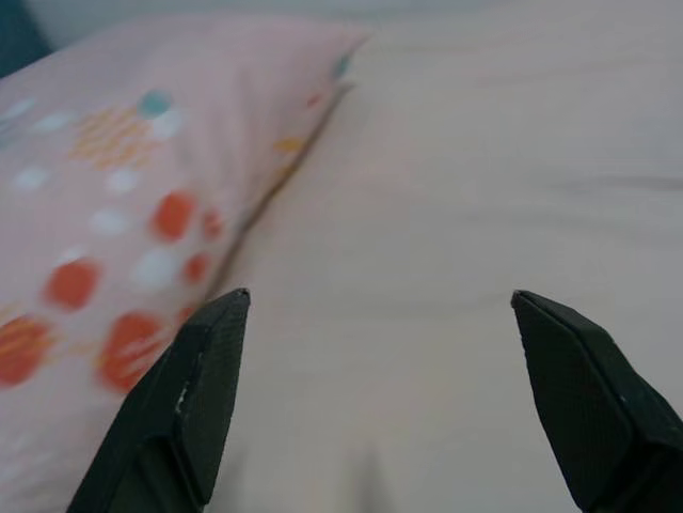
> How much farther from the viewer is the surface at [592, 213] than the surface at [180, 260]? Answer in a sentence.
The camera's distance to the surface at [592, 213] is greater than its distance to the surface at [180, 260] by 94 mm.
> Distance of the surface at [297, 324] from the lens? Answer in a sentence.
Seen from the camera, the surface at [297, 324] lies at a depth of 348 mm.
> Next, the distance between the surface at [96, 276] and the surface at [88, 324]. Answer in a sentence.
The segment joining the surface at [96, 276] and the surface at [88, 324] has a length of 29 mm.
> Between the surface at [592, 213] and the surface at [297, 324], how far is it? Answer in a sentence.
The vector from the surface at [297, 324] to the surface at [592, 213] has a length of 284 mm.
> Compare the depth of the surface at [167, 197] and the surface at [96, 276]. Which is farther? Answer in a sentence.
Between the surface at [96, 276] and the surface at [167, 197], the one that lies farther from the camera is the surface at [167, 197].
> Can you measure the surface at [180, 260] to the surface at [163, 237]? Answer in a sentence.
A straight line from the surface at [180, 260] to the surface at [163, 237] would be 19 mm long.
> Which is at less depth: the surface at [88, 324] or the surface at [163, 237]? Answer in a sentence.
Comparing the surface at [88, 324] and the surface at [163, 237], the smaller distance from the camera belongs to the surface at [88, 324].
